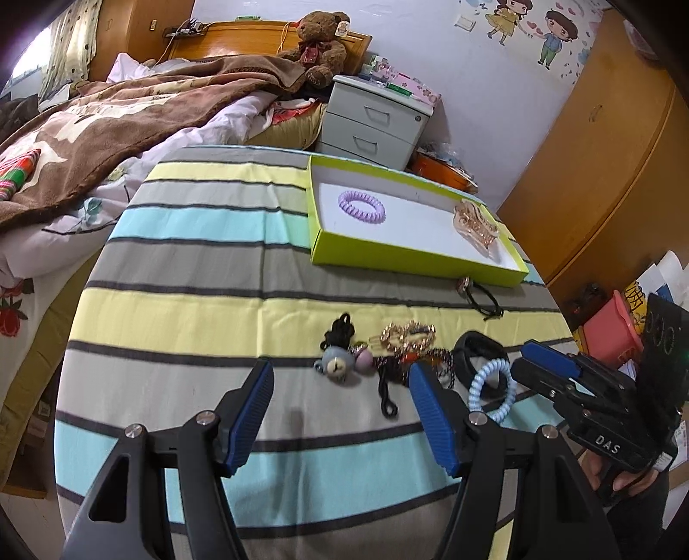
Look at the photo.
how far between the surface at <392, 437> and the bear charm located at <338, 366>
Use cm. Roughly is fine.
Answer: That's roughly 6 cm.
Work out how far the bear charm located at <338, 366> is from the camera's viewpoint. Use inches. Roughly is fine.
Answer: Roughly 6 in from the viewpoint.
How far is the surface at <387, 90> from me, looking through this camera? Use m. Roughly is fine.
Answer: The surface at <387, 90> sits about 0.81 m away.
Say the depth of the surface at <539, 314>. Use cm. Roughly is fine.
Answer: Around 29 cm.
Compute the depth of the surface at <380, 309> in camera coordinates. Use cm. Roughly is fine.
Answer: Looks like 21 cm.
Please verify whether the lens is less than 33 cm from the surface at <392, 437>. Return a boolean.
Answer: true
